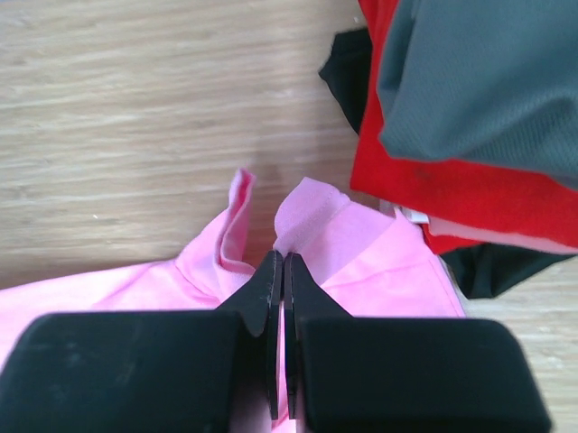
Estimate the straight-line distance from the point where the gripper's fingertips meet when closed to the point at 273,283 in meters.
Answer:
0.047

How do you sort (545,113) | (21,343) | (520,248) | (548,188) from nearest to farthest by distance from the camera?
(21,343) < (545,113) < (548,188) < (520,248)

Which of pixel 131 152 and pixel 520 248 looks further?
pixel 131 152

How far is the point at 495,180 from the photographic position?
0.506 feet

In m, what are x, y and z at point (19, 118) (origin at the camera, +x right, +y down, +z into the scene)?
(-0.231, -0.083, 0.298)

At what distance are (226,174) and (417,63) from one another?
0.193 metres

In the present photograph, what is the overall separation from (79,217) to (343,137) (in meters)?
0.232

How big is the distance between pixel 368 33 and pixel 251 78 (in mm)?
90

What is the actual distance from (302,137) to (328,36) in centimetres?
7.6

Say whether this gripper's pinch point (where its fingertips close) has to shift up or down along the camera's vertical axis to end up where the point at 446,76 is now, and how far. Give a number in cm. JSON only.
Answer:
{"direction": "up", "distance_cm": 6.1}

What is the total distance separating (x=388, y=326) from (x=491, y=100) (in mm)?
100

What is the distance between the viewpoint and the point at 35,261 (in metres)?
0.310

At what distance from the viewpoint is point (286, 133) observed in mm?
271

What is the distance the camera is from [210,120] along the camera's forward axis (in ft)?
0.910

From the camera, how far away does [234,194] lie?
25.6 cm

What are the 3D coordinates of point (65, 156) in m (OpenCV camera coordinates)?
(-0.190, -0.051, 0.297)

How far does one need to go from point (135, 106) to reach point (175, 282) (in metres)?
0.146

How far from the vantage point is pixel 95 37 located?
0.926 ft

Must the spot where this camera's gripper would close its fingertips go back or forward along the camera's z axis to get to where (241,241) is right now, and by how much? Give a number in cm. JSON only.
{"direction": "forward", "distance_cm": 10.1}

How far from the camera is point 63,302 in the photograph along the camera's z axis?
0.300m

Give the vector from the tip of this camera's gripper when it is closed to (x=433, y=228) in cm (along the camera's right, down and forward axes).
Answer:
(8.1, -1.1, 4.2)

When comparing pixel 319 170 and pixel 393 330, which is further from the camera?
pixel 319 170

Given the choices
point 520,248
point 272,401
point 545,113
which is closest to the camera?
point 272,401

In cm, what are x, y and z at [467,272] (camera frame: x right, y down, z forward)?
(12.6, 4.0, 25.0)

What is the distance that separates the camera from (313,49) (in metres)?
0.261

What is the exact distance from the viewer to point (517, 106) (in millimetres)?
104

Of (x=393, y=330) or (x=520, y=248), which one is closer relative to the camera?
(x=393, y=330)
